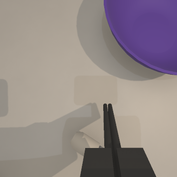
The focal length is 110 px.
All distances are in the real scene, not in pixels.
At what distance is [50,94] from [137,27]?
0.166 metres

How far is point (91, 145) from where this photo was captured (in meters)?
0.129

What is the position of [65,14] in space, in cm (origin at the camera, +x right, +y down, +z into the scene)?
(-3.6, -11.7, 18.0)

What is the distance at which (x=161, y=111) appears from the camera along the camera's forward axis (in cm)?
15.0

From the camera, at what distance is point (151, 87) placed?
156 millimetres

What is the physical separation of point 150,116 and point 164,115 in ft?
0.069

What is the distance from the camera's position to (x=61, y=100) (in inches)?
6.23

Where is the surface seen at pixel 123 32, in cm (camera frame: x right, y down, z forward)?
(5.3, -8.2, 16.1)

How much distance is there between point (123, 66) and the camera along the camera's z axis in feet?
0.534

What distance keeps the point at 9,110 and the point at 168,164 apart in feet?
0.737

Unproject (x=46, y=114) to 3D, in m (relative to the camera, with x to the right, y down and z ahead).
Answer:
(-0.055, 0.035, 0.156)

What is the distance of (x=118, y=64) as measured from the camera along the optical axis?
164mm

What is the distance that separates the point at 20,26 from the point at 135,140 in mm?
235

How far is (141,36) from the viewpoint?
0.165 metres

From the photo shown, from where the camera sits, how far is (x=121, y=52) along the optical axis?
16.7 cm

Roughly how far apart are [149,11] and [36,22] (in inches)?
7.04

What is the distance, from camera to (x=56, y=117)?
15.5cm
